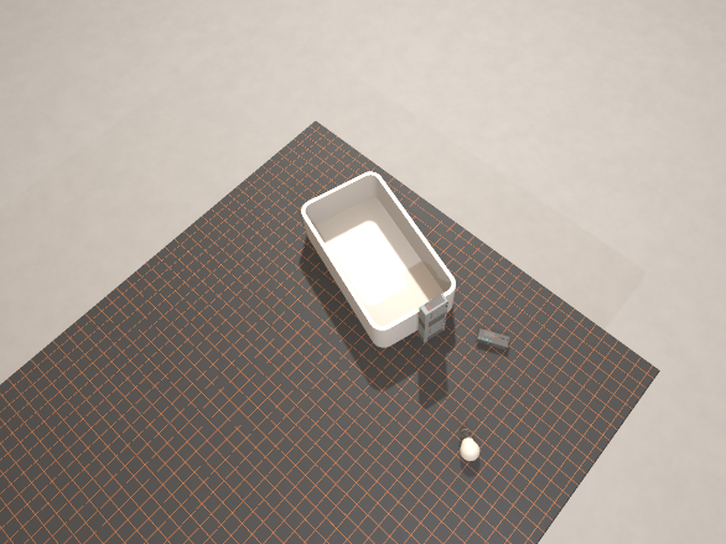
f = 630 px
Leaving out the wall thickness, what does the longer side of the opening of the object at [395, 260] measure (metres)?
0.263
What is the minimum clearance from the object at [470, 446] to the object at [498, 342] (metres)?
0.147
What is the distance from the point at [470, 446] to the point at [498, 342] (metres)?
0.180
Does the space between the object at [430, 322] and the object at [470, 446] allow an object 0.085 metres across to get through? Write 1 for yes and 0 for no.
1
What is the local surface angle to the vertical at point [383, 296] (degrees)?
90
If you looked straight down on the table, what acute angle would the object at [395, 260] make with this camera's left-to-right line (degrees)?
60
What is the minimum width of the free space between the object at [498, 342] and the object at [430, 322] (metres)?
0.057
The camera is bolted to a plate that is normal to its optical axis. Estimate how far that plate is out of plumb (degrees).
64
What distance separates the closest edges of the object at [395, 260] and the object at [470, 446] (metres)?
0.179
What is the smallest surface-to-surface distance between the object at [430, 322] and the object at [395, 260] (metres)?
0.007
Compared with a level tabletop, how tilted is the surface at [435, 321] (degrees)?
90
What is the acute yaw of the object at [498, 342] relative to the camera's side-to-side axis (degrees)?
19
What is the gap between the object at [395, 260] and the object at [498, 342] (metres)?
0.061
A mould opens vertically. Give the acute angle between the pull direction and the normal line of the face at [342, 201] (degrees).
90
